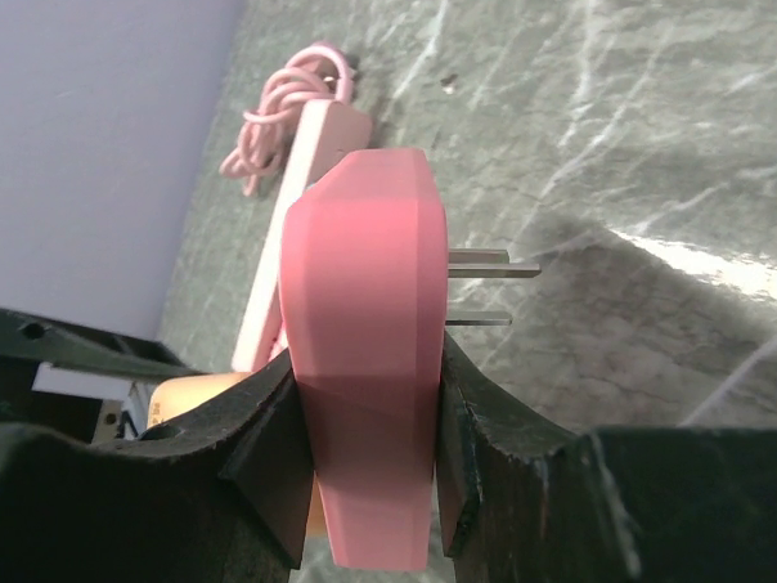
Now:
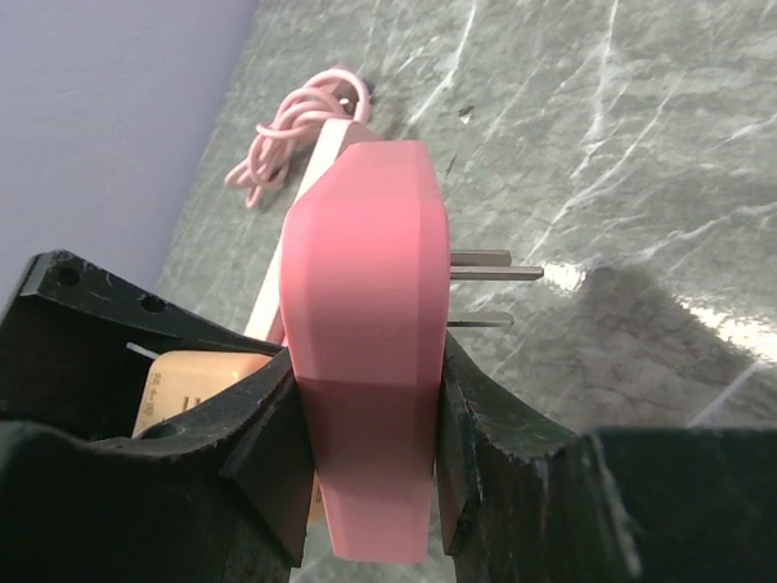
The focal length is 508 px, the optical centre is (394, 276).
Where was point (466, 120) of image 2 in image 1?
[449, 90]
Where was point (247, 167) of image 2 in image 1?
[239, 156]
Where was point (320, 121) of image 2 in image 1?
[303, 103]
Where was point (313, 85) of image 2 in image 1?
[294, 65]
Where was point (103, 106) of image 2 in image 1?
[103, 102]
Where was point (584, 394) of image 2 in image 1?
[577, 385]
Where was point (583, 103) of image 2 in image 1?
[569, 62]
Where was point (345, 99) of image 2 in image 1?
[329, 77]
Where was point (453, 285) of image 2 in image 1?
hidden
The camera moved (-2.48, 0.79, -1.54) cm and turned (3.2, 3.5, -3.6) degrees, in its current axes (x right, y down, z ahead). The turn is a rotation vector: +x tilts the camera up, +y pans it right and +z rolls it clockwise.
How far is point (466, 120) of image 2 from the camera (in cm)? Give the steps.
Match in image 1: (449, 90)
Lens distortion: small
Corrected for the turn = (449, 90) rotated by (-3.2, -3.5, 3.6) degrees = (427, 125)
Disparity in x = 427 − 466 = -39 px
Pixels from centre = 427 − 394 = 33 px
Depth = (focal length × move right − pixels from centre × move ahead) ÷ disparity = (508 × (-2.48) − 33 × (-1.54)) ÷ (-39) = (-1259.84 − (-50.82)) ÷ (-39) = -1209.02 ÷ (-39) = 31.0 cm
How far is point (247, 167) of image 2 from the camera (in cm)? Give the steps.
Match in image 1: (239, 156)
Lens distortion: small
Corrected for the turn = (239, 156) rotated by (-3.2, -3.5, 3.6) degrees = (214, 173)
Disparity in x = 214 − 247 = -33 px
Pixels from centre = 214 − 394 = -180 px
Depth = (focal length × move right − pixels from centre × move ahead) ÷ disparity = (508 × (-2.48) − (-180) × (-1.54)) ÷ (-33) = (-1259.84 − 277.2) ÷ (-33) = -1537.04 ÷ (-33) = 46.6 cm
